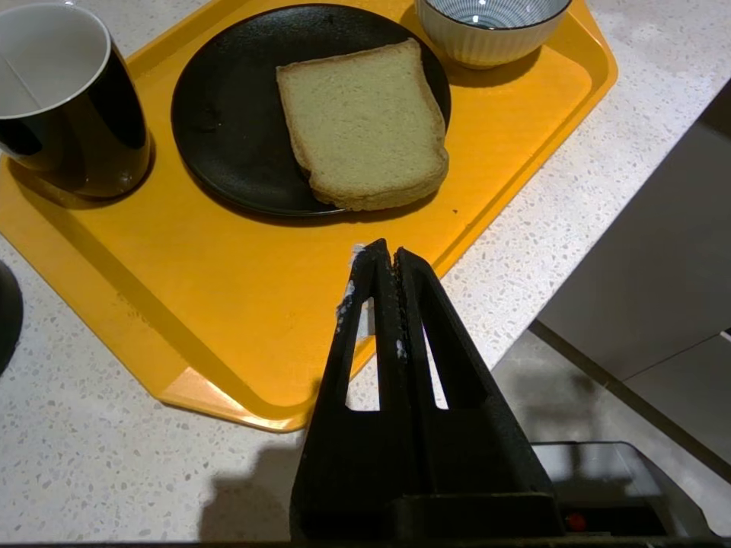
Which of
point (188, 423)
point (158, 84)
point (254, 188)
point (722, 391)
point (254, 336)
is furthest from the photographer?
point (722, 391)

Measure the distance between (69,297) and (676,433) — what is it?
1.19 m

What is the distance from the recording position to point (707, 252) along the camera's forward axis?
680 mm

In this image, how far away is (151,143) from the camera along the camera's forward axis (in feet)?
1.18

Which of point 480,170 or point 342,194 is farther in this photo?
point 480,170

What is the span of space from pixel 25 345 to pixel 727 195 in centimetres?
72.0

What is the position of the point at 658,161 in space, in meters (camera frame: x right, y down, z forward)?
(0.212, -0.082, 0.370)

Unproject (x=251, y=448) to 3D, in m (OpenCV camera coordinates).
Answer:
(-0.064, 0.097, 0.273)

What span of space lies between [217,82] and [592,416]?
1063 mm

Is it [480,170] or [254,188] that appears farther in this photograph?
[480,170]

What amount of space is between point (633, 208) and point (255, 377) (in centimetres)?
63.3

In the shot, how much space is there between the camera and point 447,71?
40.0 cm

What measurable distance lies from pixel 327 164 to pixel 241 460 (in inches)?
7.32

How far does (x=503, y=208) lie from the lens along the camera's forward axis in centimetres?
33.6

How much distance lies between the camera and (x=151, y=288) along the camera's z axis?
1.023 ft

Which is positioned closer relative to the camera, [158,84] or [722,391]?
[158,84]

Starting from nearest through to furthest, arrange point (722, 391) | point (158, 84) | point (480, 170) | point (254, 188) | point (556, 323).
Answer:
1. point (254, 188)
2. point (480, 170)
3. point (158, 84)
4. point (722, 391)
5. point (556, 323)

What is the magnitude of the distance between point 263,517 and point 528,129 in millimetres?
317

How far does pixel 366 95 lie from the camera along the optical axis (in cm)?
35.5

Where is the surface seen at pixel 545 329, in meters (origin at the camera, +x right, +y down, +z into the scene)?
(0.411, 0.127, 1.160)

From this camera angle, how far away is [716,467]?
105.0 cm

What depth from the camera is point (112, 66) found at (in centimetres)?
27.0

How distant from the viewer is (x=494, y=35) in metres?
0.34
